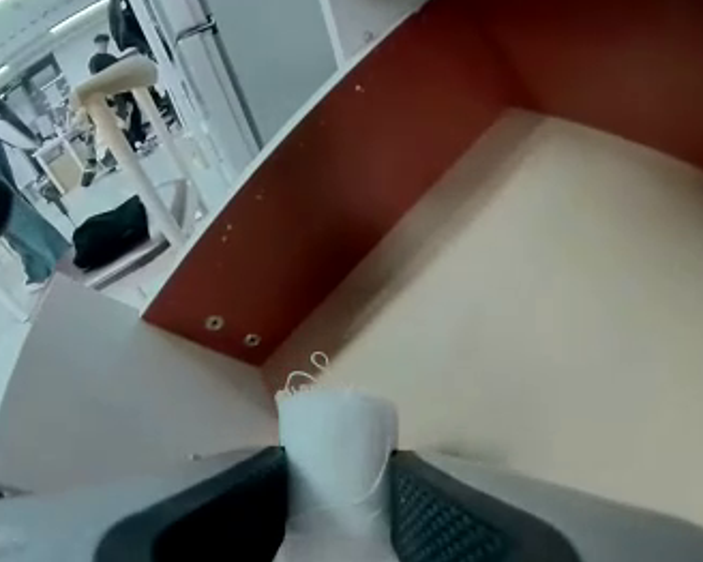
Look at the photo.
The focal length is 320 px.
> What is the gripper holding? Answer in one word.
Cloth
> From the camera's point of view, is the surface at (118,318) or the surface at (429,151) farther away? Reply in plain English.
The surface at (429,151) is more distant.
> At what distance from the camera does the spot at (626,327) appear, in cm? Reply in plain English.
I'd say 11.9 cm.
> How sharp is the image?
The image is rather soft and slightly blurry, with little fine detail.
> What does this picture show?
A gripper with dark fingers holds a white piece of fabric with a frayed edge near an open compartment with reddish-brown sides and a pale panel, with a chair and a cluttered room in the background.
